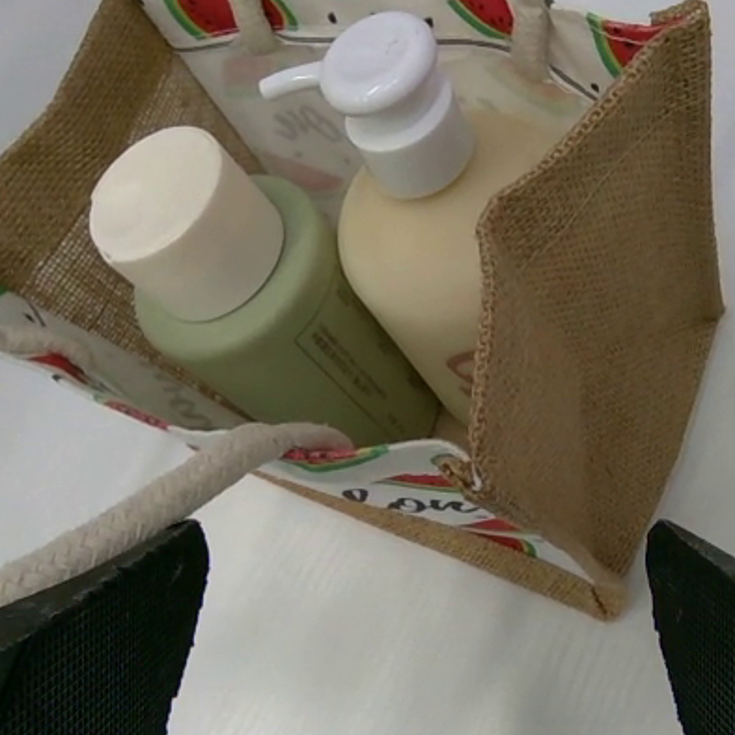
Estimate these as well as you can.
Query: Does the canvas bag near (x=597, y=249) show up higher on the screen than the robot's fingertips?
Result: Yes.
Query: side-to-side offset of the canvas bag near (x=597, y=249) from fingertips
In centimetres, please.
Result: I'd say 4.7 centimetres to the right.
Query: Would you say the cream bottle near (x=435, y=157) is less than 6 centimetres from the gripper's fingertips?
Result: no
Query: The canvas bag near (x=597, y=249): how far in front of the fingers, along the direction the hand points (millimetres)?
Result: Approximately 89 millimetres.
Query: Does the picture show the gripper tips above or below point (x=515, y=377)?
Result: In the picture, the gripper tips are below point (x=515, y=377).
